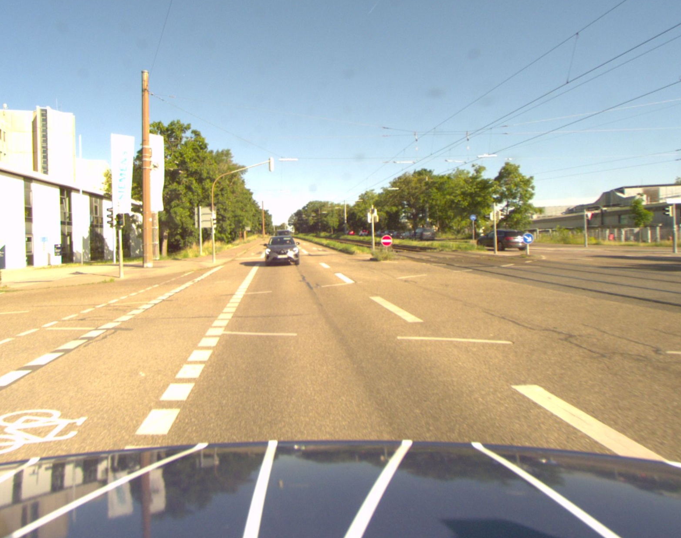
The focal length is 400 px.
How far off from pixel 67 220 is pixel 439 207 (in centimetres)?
5679

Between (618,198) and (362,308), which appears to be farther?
(618,198)

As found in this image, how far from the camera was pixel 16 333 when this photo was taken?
6.92 m

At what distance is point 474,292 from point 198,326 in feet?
25.6

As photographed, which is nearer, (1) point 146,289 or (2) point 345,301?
(2) point 345,301

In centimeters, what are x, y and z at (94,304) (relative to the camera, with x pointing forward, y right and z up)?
(1005, -686, -100)

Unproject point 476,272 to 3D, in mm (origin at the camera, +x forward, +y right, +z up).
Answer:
(17234, 5243, -99)

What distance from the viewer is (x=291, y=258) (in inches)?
833

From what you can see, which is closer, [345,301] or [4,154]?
[345,301]

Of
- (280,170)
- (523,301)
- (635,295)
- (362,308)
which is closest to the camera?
(362,308)

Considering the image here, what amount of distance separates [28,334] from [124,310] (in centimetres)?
251

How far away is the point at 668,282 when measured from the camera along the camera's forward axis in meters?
14.0

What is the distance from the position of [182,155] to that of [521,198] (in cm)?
4106

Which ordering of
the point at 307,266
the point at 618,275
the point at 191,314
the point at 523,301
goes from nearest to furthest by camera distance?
the point at 191,314
the point at 523,301
the point at 618,275
the point at 307,266

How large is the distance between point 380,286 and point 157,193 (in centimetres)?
2228

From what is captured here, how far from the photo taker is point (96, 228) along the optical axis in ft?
136

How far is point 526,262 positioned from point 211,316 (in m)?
17.9

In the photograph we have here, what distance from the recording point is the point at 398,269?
18752 millimetres

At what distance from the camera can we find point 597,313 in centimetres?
900

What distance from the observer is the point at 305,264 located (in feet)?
74.6

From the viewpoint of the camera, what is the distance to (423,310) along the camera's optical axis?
30.6 ft

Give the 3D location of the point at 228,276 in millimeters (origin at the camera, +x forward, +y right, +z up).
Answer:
(16912, -5023, -319)

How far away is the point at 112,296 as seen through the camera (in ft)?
38.1
